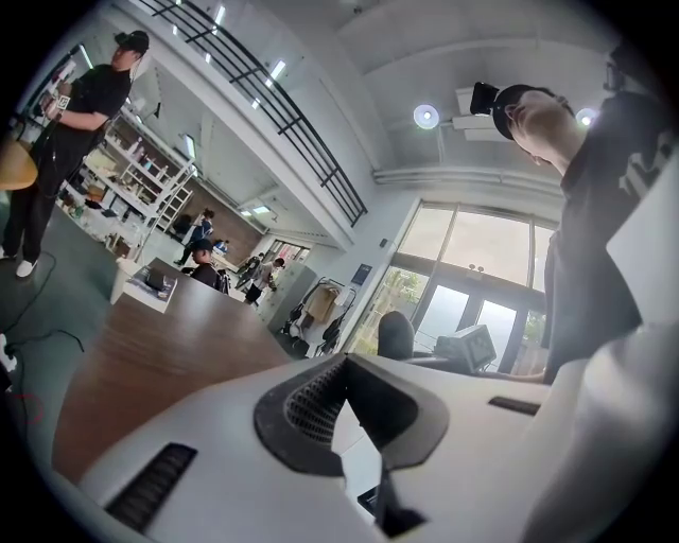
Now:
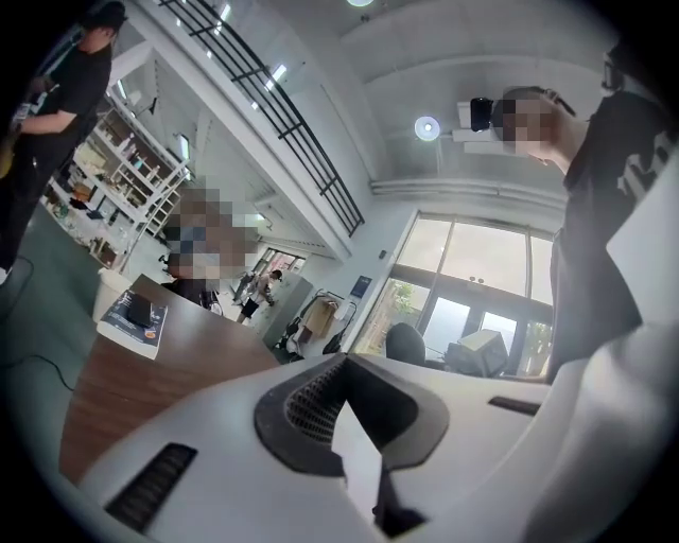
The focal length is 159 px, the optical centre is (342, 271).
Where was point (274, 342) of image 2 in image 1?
[278, 327]
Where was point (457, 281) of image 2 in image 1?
[457, 269]
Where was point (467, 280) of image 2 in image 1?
[467, 268]
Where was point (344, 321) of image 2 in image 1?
[344, 307]
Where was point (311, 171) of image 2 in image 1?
[312, 163]
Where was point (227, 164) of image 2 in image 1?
[232, 160]
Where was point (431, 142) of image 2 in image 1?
[431, 130]
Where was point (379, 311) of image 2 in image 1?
[380, 299]
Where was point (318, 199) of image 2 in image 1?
[319, 191]
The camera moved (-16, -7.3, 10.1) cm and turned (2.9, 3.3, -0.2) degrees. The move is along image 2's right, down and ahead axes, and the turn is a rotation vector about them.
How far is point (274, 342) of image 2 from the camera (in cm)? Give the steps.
In image 1: (278, 327)
Lens distortion: small
With the camera's turn undone = (278, 327) rotated by (-2.9, -3.3, 0.2) degrees = (265, 338)
Parallax in x = 265 - 274 = -9 px, too small to triangulate
Depth ~ 306.0 cm
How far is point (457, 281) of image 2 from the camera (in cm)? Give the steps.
In image 1: (457, 269)
Lens distortion: too large to triangulate
Depth ~ 247.2 cm
